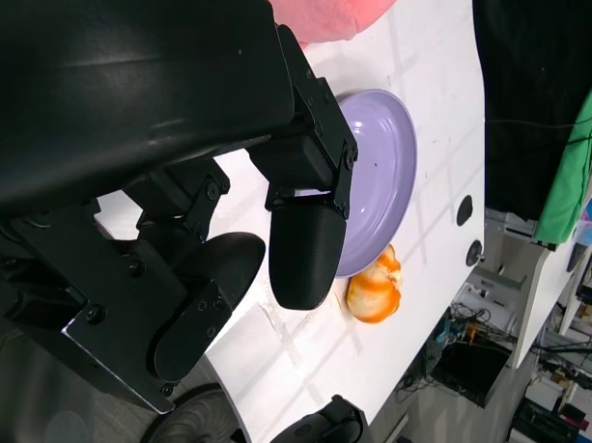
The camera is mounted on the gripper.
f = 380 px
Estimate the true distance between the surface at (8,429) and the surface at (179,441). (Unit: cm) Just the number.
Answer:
113.9
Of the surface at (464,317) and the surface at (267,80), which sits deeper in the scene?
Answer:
surface at (464,317)
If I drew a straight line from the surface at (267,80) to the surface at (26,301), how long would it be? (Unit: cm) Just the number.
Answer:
6.9
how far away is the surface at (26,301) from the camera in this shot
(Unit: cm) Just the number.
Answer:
7.6
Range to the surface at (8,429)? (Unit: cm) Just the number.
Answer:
31.9
